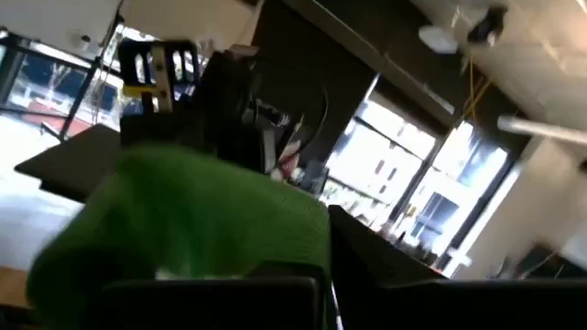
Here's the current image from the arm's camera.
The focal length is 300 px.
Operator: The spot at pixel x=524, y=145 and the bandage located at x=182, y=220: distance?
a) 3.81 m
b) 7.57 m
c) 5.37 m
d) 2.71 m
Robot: c)
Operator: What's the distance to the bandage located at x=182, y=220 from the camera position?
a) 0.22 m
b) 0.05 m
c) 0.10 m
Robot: c)
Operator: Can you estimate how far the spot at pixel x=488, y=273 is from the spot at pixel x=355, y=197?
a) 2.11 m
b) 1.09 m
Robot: a)
